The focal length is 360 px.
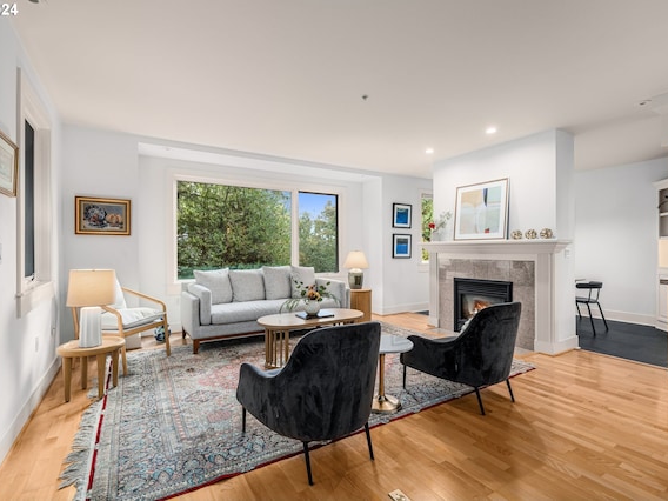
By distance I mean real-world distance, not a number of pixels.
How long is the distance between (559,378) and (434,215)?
9.60ft

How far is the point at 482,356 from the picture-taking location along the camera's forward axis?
2.66 m

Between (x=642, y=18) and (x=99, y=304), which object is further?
(x=99, y=304)

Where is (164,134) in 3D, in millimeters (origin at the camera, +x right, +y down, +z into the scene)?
(-2086, -1425, 4515)

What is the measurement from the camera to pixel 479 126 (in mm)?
4151

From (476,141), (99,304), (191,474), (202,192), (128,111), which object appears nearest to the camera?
(191,474)

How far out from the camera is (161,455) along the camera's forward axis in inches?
84.9

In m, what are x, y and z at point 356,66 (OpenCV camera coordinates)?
(0.18, -1.44, 2.84)

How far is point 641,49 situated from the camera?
2537 mm

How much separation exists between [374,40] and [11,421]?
134 inches

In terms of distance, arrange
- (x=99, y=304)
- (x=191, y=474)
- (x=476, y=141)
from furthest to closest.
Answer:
(x=476, y=141)
(x=99, y=304)
(x=191, y=474)

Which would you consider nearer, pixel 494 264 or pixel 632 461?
pixel 632 461

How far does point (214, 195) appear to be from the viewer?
5702 mm

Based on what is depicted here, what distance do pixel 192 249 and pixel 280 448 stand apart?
3956 millimetres

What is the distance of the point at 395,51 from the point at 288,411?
2474 mm

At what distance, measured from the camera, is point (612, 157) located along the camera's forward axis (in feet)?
18.0

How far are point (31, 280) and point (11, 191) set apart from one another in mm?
1375

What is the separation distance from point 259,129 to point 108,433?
3.30 m

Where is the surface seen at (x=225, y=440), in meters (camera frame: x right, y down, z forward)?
(-0.69, 1.21, 2.32)

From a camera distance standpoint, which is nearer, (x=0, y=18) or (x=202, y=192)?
(x=0, y=18)

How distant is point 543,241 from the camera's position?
4.13 meters

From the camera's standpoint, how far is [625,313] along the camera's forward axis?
586 cm

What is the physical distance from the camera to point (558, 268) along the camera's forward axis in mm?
4252
